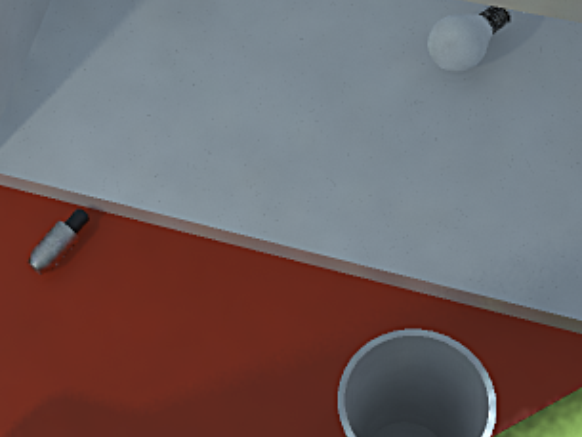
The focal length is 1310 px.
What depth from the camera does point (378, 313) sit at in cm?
72.3

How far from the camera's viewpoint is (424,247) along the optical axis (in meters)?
0.72

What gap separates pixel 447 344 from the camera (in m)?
0.60

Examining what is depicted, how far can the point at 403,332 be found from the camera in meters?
0.60

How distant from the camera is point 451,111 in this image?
0.75m

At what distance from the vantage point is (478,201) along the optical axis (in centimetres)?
72.9

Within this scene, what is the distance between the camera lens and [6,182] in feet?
2.48
